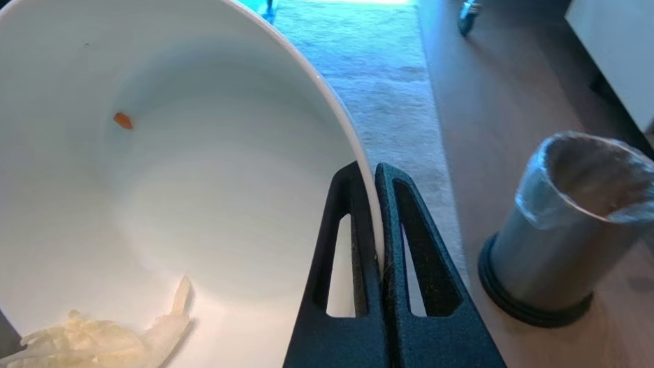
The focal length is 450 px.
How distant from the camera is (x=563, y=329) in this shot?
2.769 ft

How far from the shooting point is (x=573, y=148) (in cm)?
77.0

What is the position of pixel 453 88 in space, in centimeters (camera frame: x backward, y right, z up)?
(-138.4, 38.9, 29.4)

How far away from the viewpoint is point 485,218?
103.2 cm

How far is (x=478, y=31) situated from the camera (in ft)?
5.366

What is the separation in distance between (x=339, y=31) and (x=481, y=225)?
0.891 meters

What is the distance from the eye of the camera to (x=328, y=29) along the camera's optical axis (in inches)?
62.46

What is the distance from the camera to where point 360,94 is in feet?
4.353

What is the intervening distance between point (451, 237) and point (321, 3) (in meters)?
1.130

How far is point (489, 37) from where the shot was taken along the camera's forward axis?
5.273 ft

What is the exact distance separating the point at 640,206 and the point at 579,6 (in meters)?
1.026

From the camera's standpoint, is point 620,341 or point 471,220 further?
point 471,220

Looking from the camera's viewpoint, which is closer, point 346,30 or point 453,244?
point 453,244

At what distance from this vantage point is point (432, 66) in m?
1.463

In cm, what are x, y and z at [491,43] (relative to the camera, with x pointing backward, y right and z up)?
(-158.5, 58.3, 49.9)

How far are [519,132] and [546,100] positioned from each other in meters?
0.206

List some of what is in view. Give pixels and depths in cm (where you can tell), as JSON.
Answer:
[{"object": "trash bin", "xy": [575, 226], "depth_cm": 66.4}, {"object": "dish", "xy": [180, 185]}]

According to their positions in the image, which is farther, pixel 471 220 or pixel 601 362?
pixel 471 220
